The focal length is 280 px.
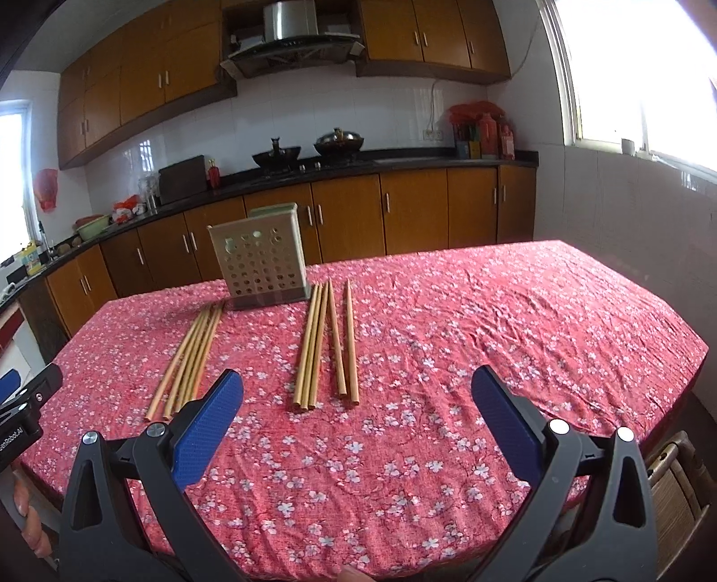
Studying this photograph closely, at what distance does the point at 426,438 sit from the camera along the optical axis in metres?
0.200

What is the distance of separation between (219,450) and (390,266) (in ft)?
1.364

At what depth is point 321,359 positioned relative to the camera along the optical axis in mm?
303

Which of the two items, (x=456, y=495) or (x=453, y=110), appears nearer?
(x=456, y=495)

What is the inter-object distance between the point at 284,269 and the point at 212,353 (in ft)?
0.529

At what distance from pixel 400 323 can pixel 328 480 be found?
0.716 ft

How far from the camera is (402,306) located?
38.8 cm

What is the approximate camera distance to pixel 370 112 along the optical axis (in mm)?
1748

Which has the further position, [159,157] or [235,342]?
[159,157]

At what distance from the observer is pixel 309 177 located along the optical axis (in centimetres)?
138.3

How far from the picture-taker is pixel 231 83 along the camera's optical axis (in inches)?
53.05

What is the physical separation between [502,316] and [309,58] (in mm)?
1965

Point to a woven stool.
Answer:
[672,497]

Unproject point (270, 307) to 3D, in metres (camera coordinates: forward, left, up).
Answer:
(0.419, 0.137, -0.027)

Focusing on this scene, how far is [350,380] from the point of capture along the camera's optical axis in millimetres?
262

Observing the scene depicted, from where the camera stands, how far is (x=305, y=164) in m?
1.670

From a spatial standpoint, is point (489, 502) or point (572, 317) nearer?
point (489, 502)

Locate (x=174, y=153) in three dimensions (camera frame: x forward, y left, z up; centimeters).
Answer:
(159.6, 142.1, 106.0)

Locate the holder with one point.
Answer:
(260, 264)
